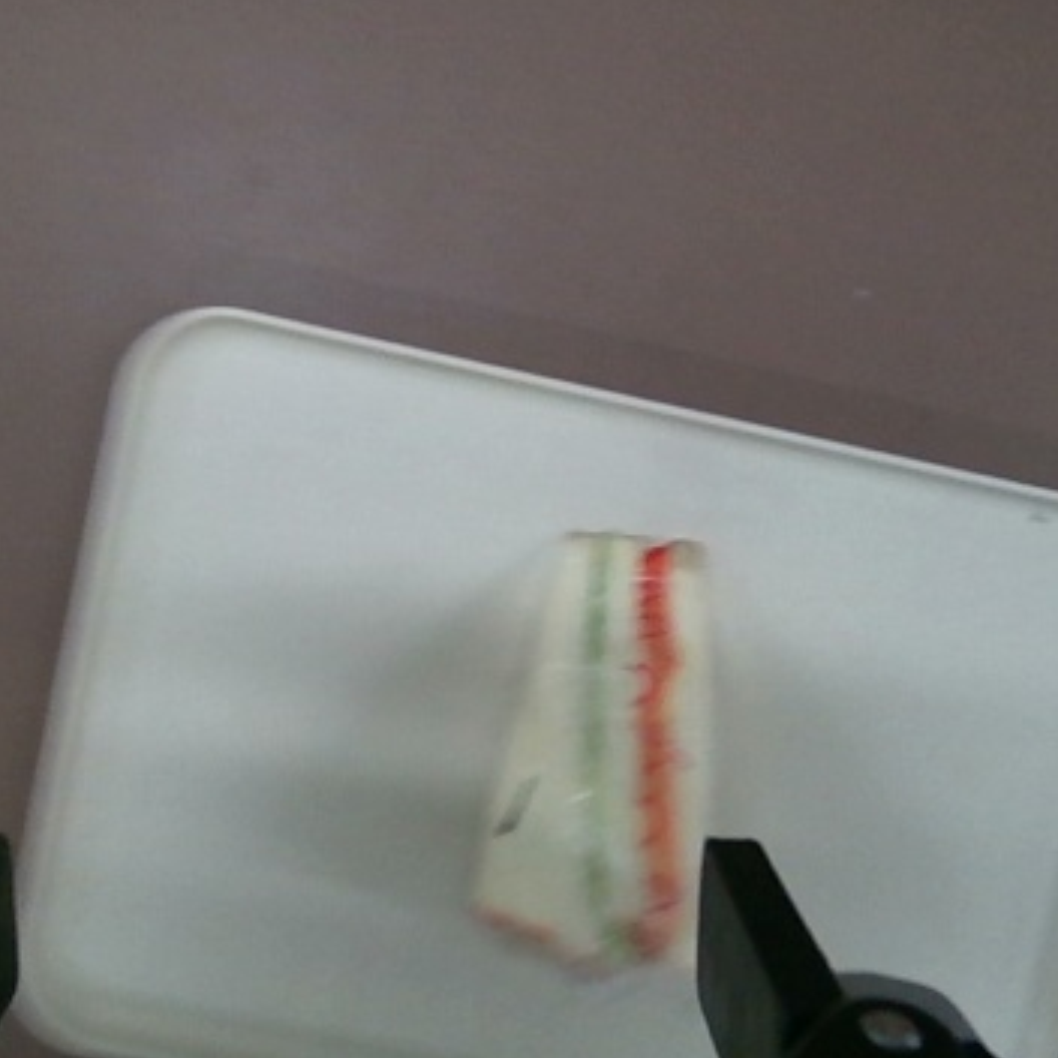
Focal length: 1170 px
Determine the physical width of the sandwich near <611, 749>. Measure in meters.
0.071m

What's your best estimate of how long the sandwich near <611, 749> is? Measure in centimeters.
15.3cm

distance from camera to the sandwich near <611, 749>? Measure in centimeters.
40.9cm

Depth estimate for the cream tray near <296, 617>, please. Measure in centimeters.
40.5cm

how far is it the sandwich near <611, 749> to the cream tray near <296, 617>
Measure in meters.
0.120m

